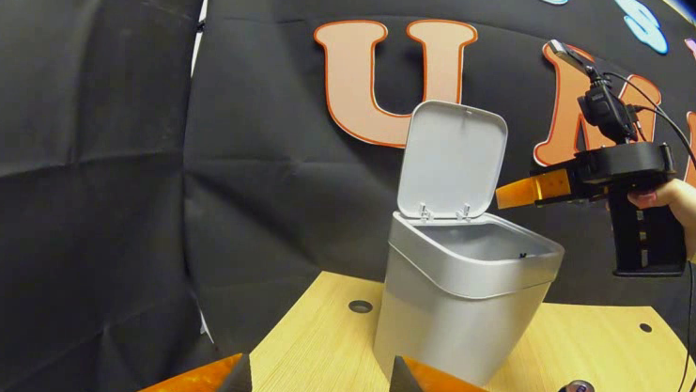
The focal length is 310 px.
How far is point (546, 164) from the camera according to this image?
0.54 meters

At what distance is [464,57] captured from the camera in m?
0.52

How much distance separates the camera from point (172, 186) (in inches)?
23.81

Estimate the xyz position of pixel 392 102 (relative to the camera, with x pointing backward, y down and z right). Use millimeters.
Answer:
(-601, -222, 94)

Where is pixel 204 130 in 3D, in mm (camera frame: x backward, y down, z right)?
(-614, -176, -320)

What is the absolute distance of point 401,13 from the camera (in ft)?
1.75

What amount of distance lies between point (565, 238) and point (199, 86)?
94.4 cm

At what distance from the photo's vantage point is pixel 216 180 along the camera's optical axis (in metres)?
0.65

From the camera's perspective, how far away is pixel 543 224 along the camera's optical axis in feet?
1.94

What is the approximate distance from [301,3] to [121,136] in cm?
52.4

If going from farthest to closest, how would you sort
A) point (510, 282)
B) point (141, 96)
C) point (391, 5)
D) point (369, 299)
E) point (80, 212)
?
point (369, 299) → point (391, 5) → point (141, 96) → point (80, 212) → point (510, 282)

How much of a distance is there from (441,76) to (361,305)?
0.60 meters

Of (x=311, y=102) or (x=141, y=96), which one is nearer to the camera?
(x=141, y=96)

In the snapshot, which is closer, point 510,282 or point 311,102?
point 510,282

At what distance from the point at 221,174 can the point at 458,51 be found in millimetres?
590

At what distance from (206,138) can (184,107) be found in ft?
0.35

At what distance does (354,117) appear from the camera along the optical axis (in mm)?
629

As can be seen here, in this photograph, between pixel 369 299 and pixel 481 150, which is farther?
pixel 369 299

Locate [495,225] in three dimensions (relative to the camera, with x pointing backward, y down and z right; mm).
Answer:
(-497, 54, 268)

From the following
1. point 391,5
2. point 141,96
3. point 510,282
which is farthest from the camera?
point 391,5

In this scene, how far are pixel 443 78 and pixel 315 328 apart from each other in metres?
0.63

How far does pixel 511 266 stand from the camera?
30.9 centimetres

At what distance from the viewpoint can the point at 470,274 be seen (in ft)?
0.98
